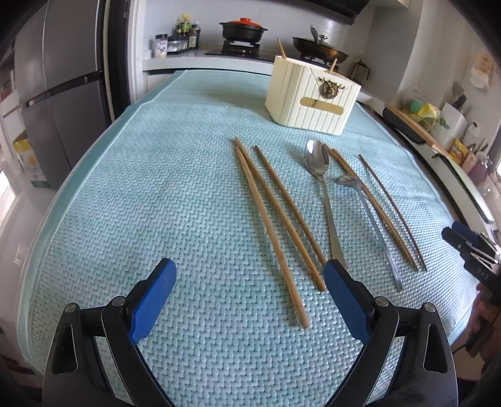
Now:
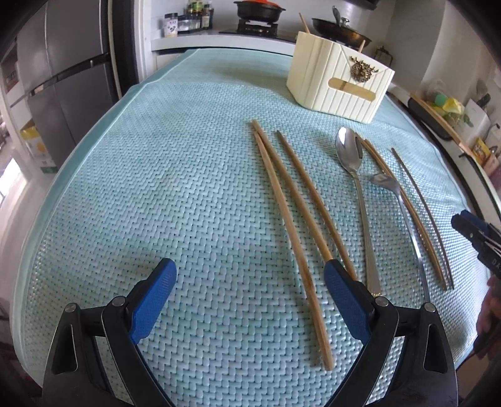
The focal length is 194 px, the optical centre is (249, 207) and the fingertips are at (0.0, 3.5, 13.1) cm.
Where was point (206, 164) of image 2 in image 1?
[198, 173]
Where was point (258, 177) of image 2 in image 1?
[239, 182]
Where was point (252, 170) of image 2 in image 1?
[234, 177]
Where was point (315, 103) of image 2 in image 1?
[289, 120]
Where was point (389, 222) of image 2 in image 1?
[353, 214]
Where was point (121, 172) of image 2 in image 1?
[127, 180]
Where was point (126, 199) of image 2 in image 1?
[133, 200]
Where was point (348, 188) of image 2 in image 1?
[315, 189]
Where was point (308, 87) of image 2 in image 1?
[283, 107]
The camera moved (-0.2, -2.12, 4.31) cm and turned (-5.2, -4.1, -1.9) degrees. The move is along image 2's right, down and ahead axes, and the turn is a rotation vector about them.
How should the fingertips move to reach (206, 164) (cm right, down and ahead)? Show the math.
Match in image 1: (198, 173)
Lens distortion: small
Corrected for the turn = (198, 173) rotated by (5.2, 4.1, 1.9) degrees = (213, 154)
Disparity in y = 154 − 164 = -10 px
Pixels from centre = 154 − 207 = -53 px
Depth = (focal length × move down − pixels from centre × move ahead) / disparity = (194 × (-2.12) − (-53) × 4.31) / (-10) = (-411.28 − (-228.43)) / (-10) = -182.85 / (-10) = 18.3 cm
Right of the camera ≈ -4.2 cm
Down from the camera ≈ -4.2 cm
Offset = (right, down, depth) − fingertips = (-4.2, -4.2, 18.3) − (0.0, 3.5, 13.1) = (-4.2, -7.7, 5.2) cm
Would closing now pinch that exact spot? no
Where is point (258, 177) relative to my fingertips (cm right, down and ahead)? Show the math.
Match in image 1: (239, 182)
Lens distortion: small
Corrected for the turn = (239, 182) rotated by (5.2, 4.1, 1.9) degrees = (254, 164)
Disparity in y = 164 − 177 = -13 px
Pixels from centre = 164 − 207 = -43 px
Depth = (focal length × move down − pixels from centre × move ahead) / disparity = (194 × (-2.12) − (-43) × 4.31) / (-13) = (-411.28 − (-185.33)) / (-13) = -225.95 / (-13) = 17.4 cm
Right of the camera = (x − centre x) × depth / focal length = (258 − 249) × 17.4 / 194 = 0.8 cm
Down from the camera = (y − centre y) × depth / focal length = (177 − 207) × 17.4 / 194 = -2.7 cm
Offset = (right, down, depth) − fingertips = (0.8, -2.7, 17.4) − (0.0, 3.5, 13.1) = (0.8, -6.2, 4.3) cm
Would closing now pinch that exact spot? no
